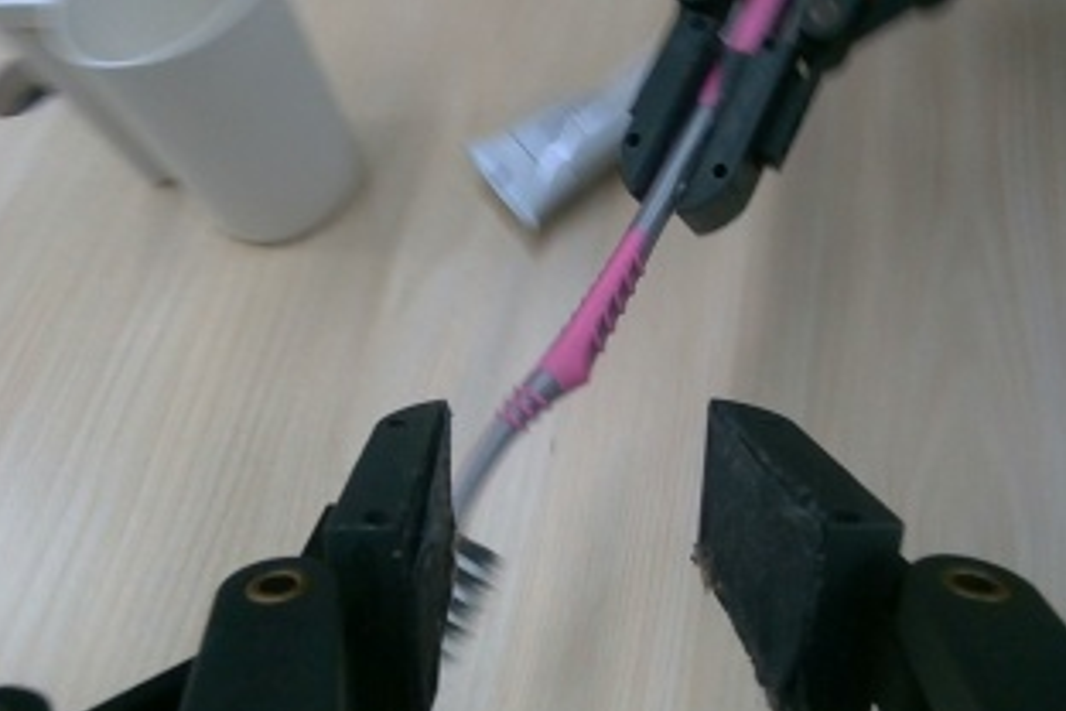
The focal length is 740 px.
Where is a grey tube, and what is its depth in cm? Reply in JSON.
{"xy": [548, 158], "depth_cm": 27.5}
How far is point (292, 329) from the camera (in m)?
0.292
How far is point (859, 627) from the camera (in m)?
0.071
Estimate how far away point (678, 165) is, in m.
0.162
